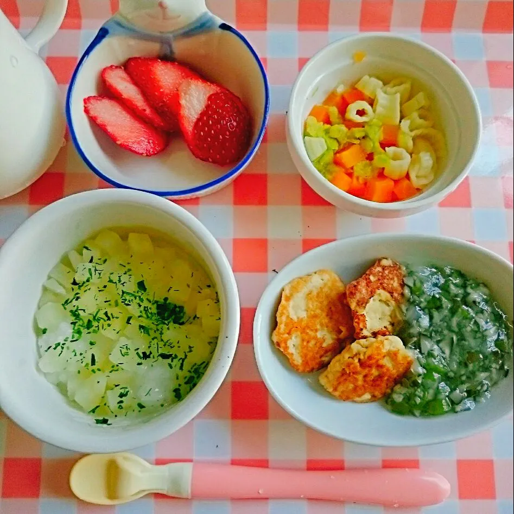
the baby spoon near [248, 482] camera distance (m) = 0.296
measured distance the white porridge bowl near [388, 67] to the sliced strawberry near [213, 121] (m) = 0.071
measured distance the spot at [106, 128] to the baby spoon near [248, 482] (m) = 0.136
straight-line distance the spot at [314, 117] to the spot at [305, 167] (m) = 0.031
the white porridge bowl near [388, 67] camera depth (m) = 0.321
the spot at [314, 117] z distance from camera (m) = 0.319
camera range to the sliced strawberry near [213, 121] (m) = 0.308
